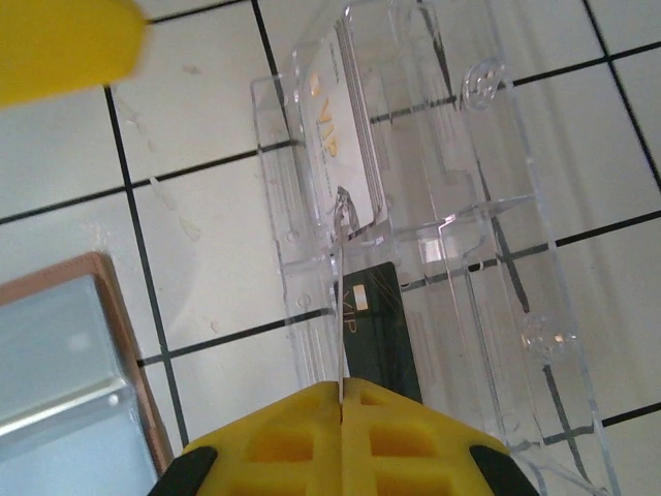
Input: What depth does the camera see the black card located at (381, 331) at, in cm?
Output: I'd say 17.0 cm.
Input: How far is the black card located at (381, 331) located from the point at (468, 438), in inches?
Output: It's about 4.2 in.
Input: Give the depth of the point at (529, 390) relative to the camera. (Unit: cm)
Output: That's 22.0 cm.
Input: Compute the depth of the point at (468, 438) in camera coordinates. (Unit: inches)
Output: It's about 2.5 in away.
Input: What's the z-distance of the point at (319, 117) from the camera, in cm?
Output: Roughly 19.2 cm from the viewpoint.
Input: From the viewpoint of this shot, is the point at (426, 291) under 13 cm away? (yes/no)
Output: no
